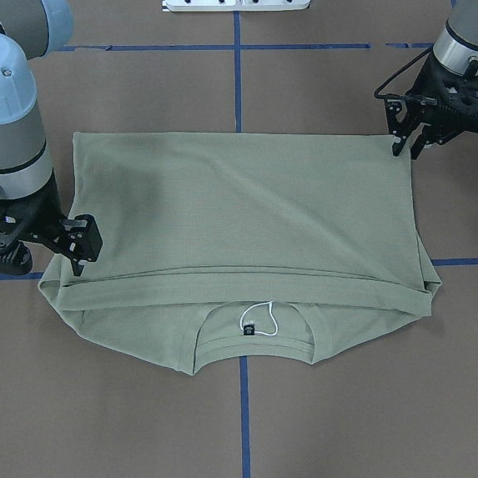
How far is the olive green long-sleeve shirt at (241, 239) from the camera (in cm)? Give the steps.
Physical span ≈ 32.8 cm
Edges: (241, 133), (241, 345)
Span in pixels = 345 − 133 = 212 px
Focal length ≈ 580 px
Depth = focal length × physical span / span in pixels = 580 × 32.8 / 212 = 89.7 cm
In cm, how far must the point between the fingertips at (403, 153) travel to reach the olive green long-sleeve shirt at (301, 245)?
22.3
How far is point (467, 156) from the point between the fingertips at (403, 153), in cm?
11.0
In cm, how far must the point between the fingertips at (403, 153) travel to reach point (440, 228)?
12.9
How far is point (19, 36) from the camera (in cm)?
60.2
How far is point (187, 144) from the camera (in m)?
0.903
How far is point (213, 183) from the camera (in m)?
0.880
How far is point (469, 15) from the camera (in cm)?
69.4
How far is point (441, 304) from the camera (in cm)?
82.4
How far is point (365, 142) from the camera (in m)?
0.917
